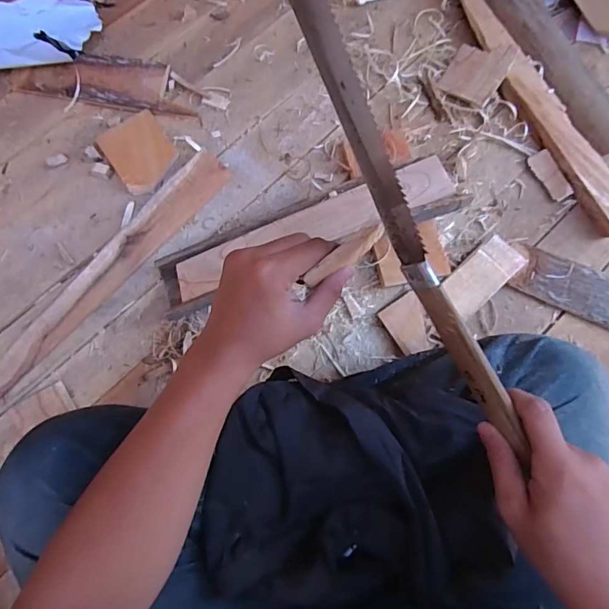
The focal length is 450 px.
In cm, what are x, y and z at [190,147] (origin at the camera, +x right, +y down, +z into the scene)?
(-17.7, -24.3, 67.2)

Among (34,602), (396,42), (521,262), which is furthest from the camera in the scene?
(396,42)

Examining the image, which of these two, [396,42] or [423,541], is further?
[396,42]

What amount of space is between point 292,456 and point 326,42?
0.323m

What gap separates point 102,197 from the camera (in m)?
0.646

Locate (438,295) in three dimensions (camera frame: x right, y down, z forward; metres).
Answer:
(0.088, -0.006, 0.305)

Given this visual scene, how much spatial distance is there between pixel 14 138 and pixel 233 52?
37.3 centimetres

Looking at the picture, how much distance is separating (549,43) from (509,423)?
676 millimetres

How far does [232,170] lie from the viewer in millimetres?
669

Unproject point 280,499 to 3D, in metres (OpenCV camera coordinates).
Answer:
(-0.023, 0.174, 0.401)

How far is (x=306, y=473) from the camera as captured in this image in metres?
0.402

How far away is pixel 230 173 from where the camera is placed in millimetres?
666

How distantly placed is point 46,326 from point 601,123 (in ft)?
2.797

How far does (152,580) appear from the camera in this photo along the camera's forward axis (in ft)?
1.047

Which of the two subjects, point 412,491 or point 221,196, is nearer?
point 412,491

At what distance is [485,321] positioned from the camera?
64.9cm

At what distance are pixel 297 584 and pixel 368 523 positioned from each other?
3.37 inches

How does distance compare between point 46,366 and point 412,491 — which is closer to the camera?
point 412,491

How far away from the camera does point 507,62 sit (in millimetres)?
703

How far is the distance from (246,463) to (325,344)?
10.24 inches

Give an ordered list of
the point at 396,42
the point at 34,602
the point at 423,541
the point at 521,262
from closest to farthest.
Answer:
1. the point at 34,602
2. the point at 423,541
3. the point at 521,262
4. the point at 396,42

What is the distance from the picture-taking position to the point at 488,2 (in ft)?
2.435

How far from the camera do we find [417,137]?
706 mm
